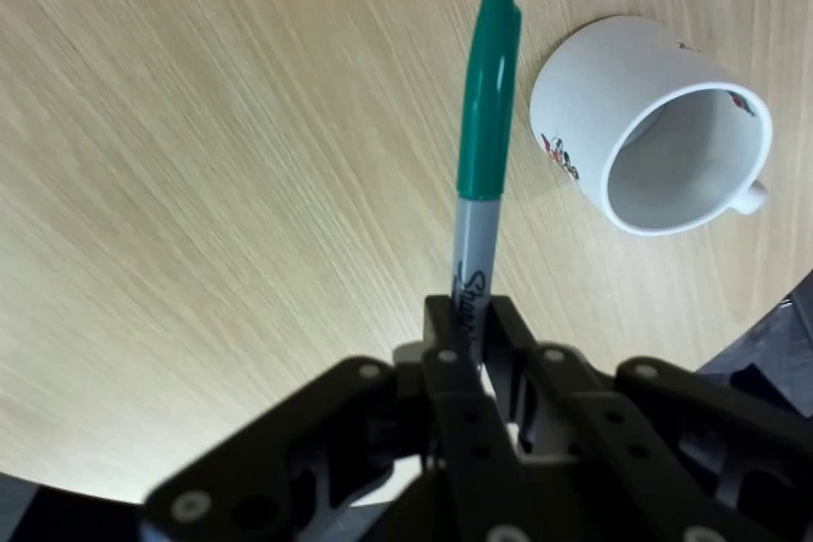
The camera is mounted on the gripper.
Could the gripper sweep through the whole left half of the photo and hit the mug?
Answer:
no
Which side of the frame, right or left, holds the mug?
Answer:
right
